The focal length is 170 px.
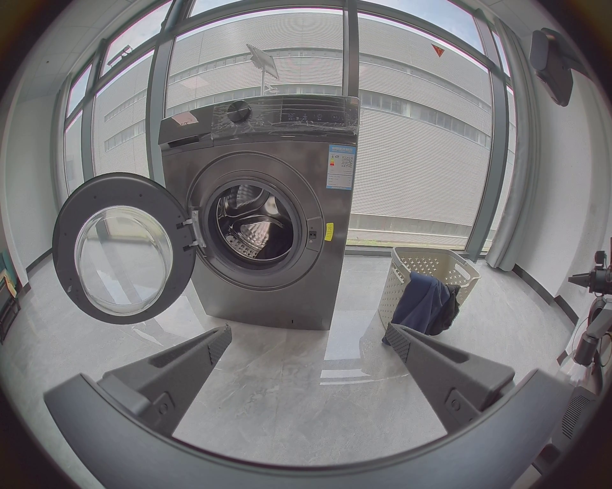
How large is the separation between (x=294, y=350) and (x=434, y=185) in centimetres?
151.1

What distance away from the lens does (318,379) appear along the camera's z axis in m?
0.492

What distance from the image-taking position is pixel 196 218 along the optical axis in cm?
47.3

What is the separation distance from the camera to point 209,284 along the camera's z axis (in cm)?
59.0

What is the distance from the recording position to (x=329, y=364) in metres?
0.547

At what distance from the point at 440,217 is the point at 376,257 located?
725mm

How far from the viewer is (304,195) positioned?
0.429 metres

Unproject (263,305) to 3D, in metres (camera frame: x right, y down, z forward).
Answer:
(-0.163, 0.241, 0.614)

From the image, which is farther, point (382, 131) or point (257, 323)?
point (382, 131)

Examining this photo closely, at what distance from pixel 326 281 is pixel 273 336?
359 mm

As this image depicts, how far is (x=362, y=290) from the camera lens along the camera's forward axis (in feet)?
3.084

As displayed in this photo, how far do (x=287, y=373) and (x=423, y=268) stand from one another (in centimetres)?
77.6

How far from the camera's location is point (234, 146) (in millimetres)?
368

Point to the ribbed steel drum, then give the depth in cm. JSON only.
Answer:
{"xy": [255, 226], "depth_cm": 75.4}

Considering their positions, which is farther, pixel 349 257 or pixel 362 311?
pixel 349 257

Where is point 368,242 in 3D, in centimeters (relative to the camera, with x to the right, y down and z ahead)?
(52.8, -1.4, 135.0)

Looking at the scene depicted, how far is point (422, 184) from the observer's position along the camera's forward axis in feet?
3.639

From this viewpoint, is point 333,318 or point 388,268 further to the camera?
point 388,268
